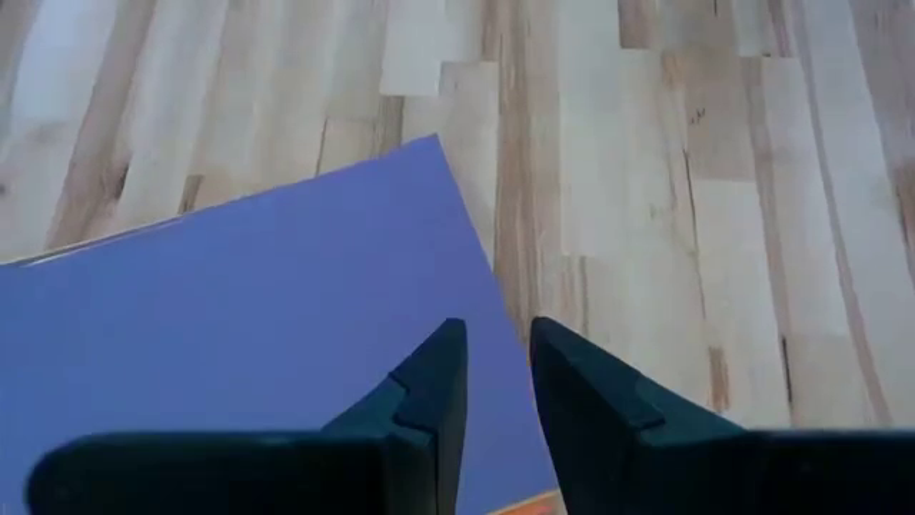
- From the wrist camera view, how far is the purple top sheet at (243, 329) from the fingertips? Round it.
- Approx. 0.24 m.
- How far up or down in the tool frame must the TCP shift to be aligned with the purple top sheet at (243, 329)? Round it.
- Down by 0.09 m.
